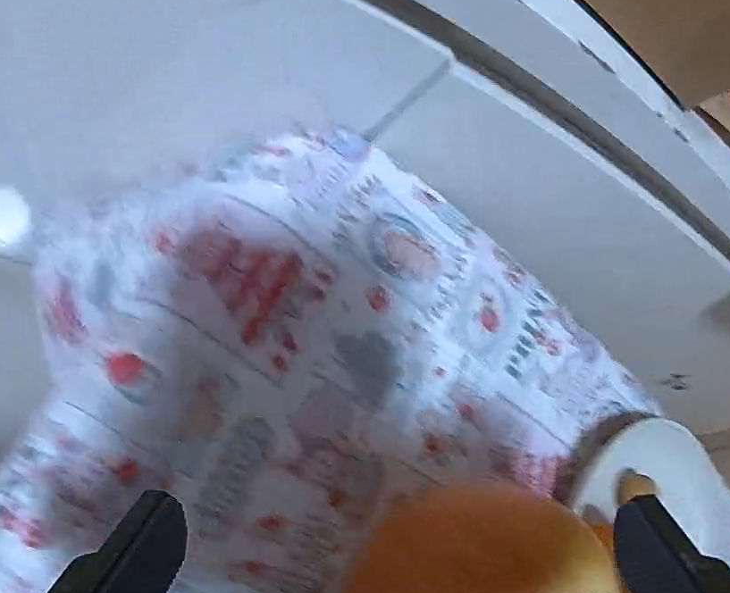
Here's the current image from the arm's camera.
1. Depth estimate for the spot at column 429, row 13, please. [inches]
7.0 in
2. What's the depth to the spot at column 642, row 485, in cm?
26.1 cm
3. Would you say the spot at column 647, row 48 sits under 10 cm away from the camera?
No
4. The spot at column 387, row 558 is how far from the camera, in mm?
140 mm
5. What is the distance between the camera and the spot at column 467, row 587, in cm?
12.6 cm
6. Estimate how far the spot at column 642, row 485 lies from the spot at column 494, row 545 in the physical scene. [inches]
7.0 in
